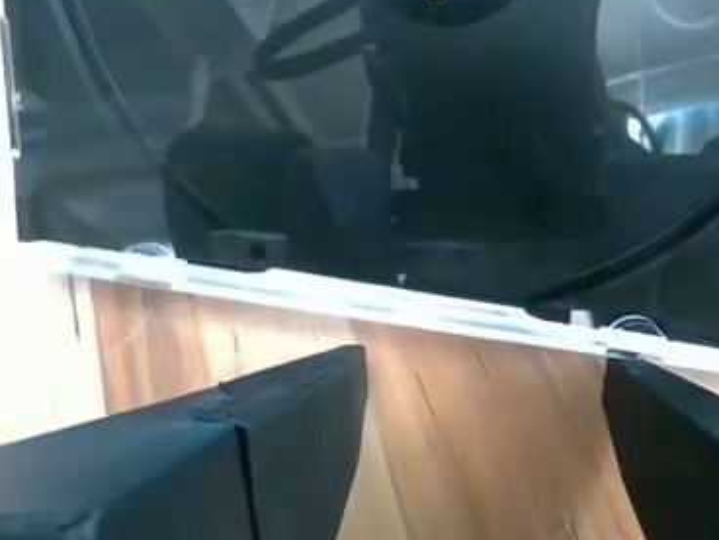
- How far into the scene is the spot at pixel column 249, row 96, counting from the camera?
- 0.113 metres
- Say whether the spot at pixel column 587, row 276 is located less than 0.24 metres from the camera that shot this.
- yes
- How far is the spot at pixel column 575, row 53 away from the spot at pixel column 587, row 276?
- 0.037 metres
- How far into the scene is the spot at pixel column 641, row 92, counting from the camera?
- 0.100 metres
